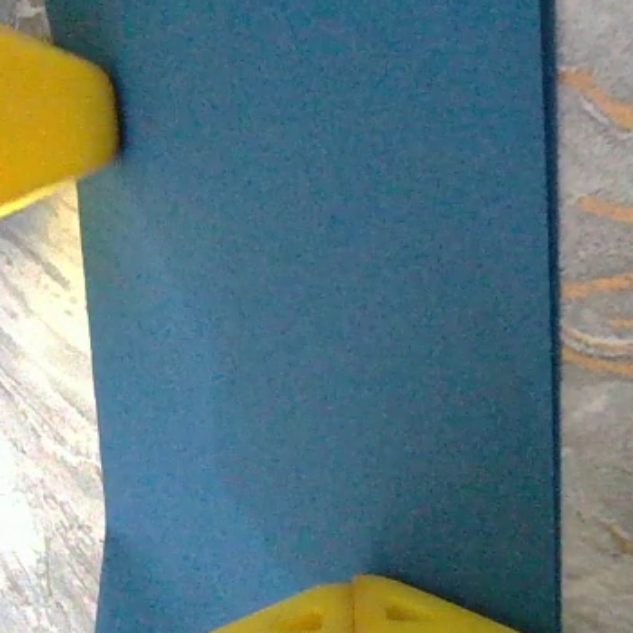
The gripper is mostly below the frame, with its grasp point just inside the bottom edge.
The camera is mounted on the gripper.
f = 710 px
- The thin dark blue paper sheet at <319, 266>: does the gripper go up or down in its camera picture to point straight at it? Tell me briefly.
- Up.
- What's the camera's distance to the thin dark blue paper sheet at <319, 266>? No need to be exact. Answer in a sentence.
- I'd say 9 cm.
